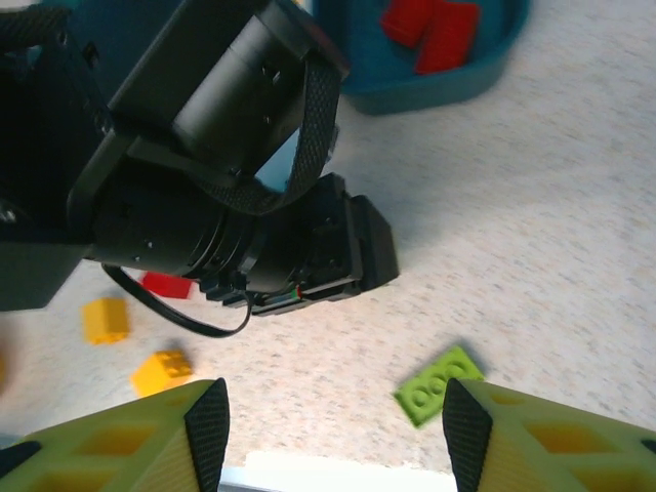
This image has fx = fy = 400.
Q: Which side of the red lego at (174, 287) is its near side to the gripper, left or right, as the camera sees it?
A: Right
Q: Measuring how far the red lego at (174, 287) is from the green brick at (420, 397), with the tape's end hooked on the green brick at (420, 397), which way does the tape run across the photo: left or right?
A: Left
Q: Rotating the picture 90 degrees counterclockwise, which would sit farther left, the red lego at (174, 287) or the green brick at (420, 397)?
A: The red lego
